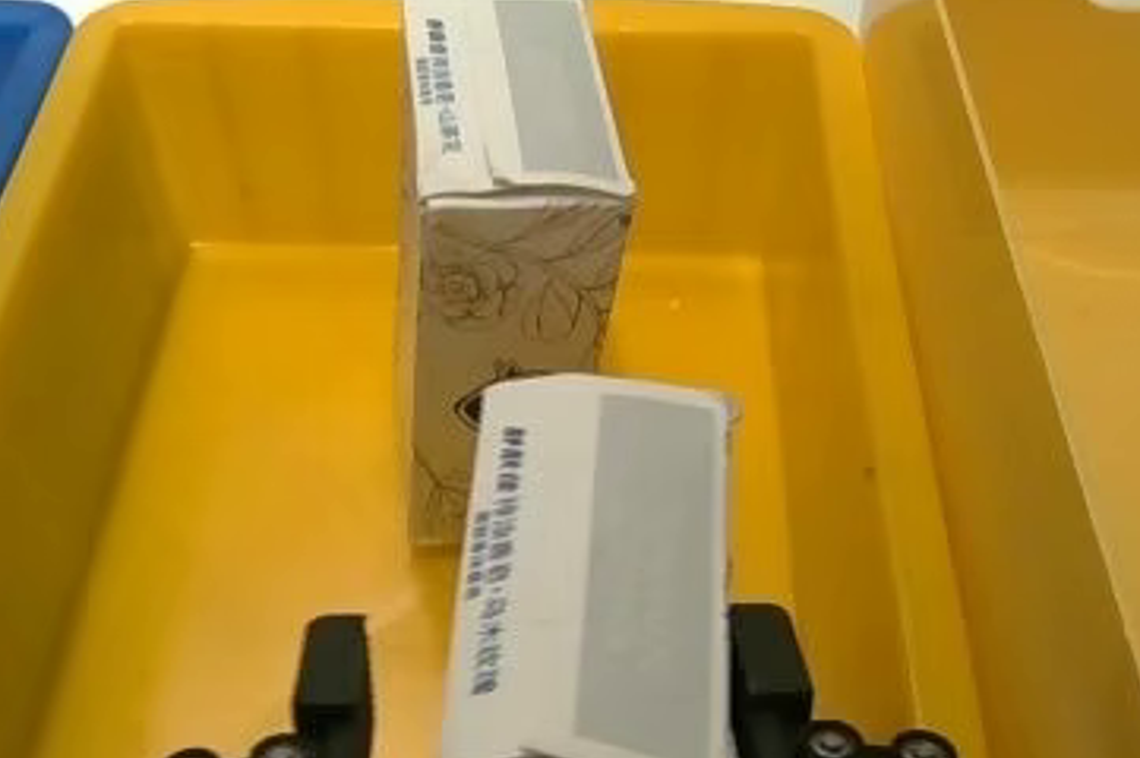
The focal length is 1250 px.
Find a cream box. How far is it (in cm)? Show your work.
Position in the image: (585, 547)
Opposite edges: (453, 641), (724, 641)
Span in the image = 724 - 453 = 271 px
True span: about 3.1 cm
Depth = focal length * true span / span in the image = 1250 * 3.1 / 271 = 14.3 cm
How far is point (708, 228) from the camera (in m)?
0.33
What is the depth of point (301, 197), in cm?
32.9
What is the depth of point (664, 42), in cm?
28.7
